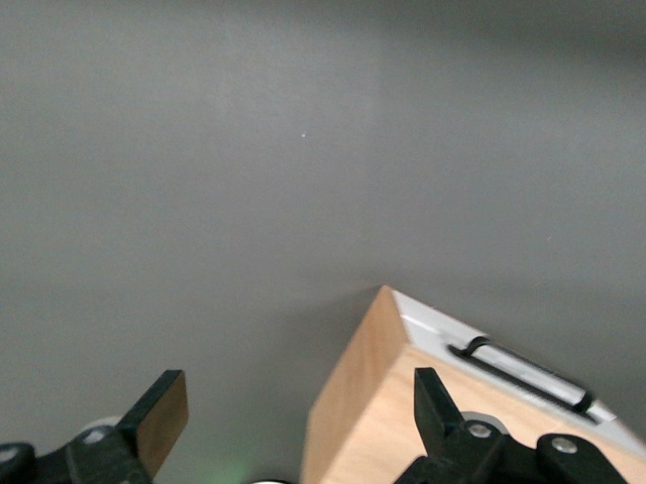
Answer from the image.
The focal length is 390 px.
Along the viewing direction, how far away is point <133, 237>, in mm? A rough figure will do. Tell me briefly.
601 millimetres or so.

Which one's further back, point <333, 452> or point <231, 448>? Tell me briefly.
It would be point <231, 448>.

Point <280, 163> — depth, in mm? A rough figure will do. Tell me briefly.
Roughly 569 millimetres from the viewpoint.

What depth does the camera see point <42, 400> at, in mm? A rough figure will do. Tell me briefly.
670 millimetres.

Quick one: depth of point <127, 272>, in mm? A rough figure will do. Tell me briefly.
613 millimetres from the camera.

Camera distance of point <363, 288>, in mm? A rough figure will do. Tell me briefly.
Estimated at 607 millimetres.

